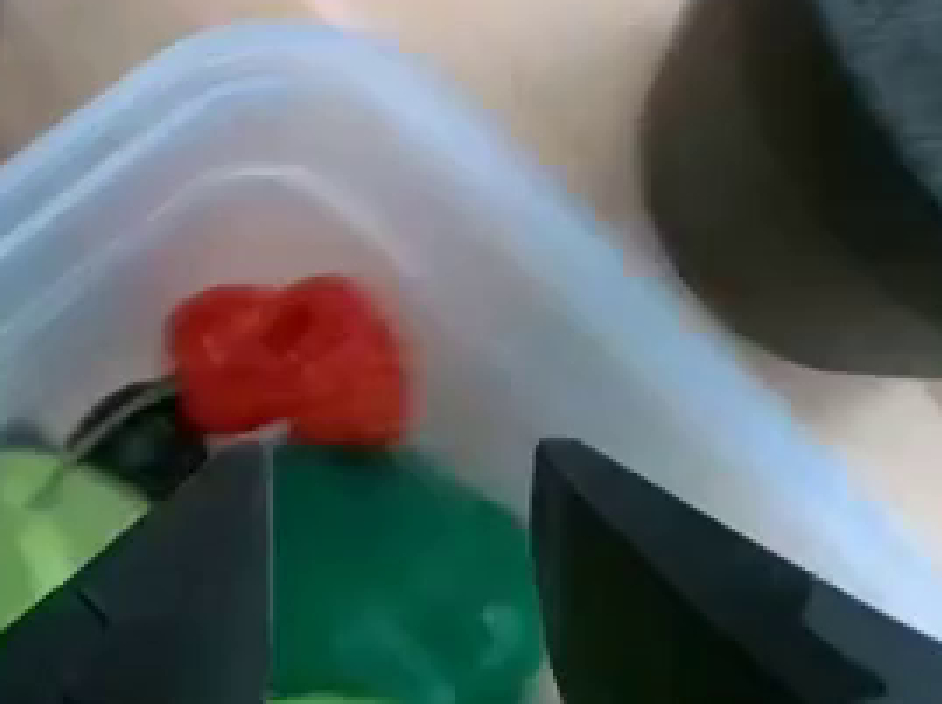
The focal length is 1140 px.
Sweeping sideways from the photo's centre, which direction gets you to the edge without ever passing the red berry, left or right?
Right.

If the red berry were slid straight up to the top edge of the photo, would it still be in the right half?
No.

